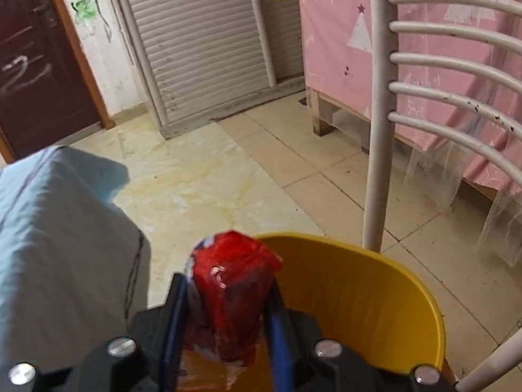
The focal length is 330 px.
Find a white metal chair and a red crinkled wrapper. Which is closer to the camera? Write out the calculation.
White metal chair: at (378, 138), depth ≈ 37.4 cm
Red crinkled wrapper: at (230, 294), depth ≈ 9.7 cm
Compare the depths: 9.7 < 37.4
Closer to the camera: red crinkled wrapper
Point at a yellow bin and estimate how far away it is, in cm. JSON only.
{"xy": [368, 305], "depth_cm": 27.5}
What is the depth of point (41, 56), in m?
1.90
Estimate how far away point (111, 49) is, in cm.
203.4
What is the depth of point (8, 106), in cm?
197.7
